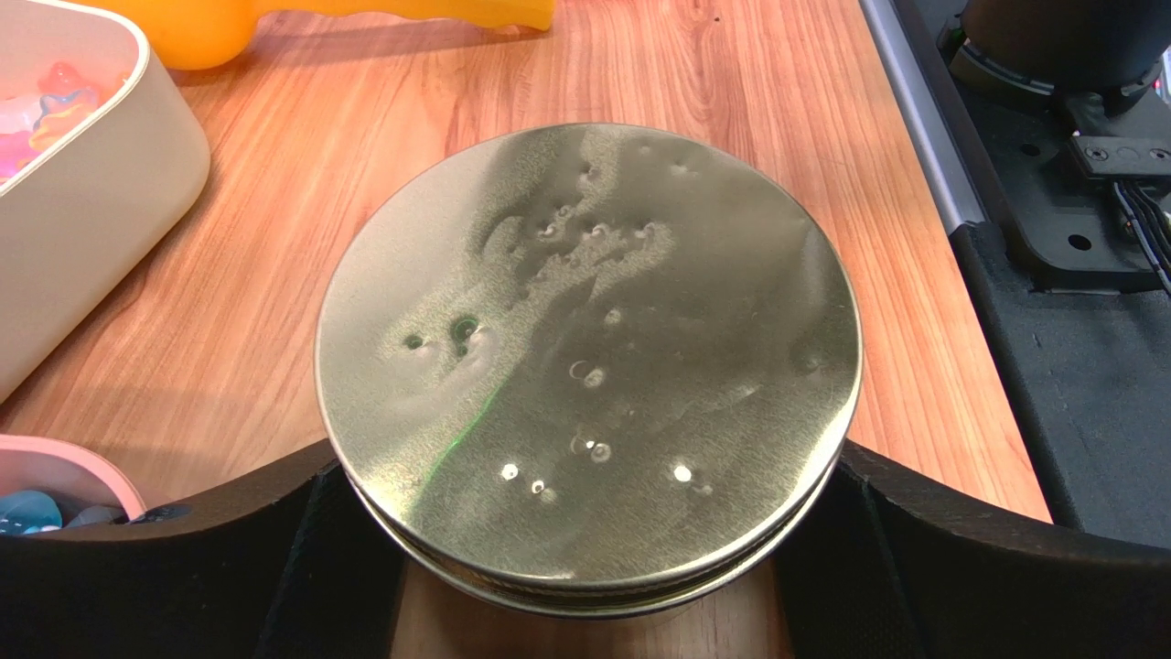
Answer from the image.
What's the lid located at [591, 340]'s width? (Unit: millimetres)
78 millimetres

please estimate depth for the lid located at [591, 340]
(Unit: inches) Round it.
3 inches

